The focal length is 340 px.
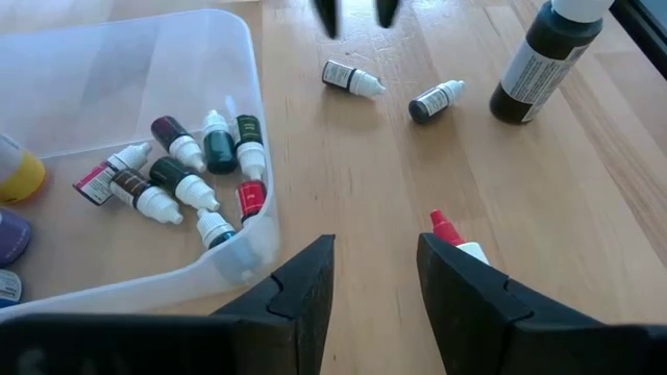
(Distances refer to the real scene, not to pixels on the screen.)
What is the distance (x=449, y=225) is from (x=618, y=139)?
163mm

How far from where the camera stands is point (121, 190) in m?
0.198

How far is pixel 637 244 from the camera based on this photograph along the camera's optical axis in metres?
0.204

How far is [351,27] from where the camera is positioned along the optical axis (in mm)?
302

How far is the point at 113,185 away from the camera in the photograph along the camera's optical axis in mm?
201

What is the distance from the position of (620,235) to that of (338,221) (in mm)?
175

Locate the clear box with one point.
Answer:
[245, 63]

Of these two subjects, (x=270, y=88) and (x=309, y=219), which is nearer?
(x=309, y=219)

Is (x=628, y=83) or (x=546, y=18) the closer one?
(x=546, y=18)

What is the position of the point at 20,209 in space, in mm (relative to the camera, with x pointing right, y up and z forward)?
(-200, -12, 211)

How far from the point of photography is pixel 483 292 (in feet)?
0.215

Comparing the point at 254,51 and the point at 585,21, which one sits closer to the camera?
the point at 585,21

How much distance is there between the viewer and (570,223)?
0.210 meters

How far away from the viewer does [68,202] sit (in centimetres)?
21.3

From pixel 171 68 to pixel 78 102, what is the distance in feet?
0.251

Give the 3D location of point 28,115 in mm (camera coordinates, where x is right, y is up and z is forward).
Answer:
(-225, 55, 244)

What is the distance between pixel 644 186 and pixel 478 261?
0.224 m

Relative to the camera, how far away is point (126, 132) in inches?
9.50
